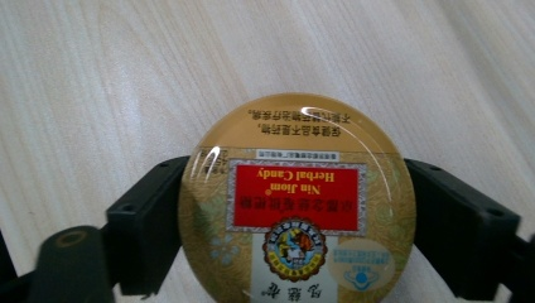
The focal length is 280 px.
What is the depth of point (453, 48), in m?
0.109
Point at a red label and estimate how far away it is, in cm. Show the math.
Position in the image: (282, 192)
Edges: (235, 197), (357, 197)
Span in pixels = 357 − 235 = 122 px
Real span ≈ 3.6 cm
Depth = focal length × real span ÷ span in pixels = 280 × 3.6 ÷ 122 = 8.3 cm
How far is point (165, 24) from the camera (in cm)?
11.1
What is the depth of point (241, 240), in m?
0.080
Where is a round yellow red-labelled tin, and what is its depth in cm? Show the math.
Position in the image: (298, 211)
Edges: (180, 196), (413, 199)
Span in pixels = √((413 − 180)² + (199 − 196)²) = 233 px
Real span ≈ 6.7 cm
Depth = focal length × real span ÷ span in pixels = 280 × 6.7 ÷ 233 = 8.1 cm
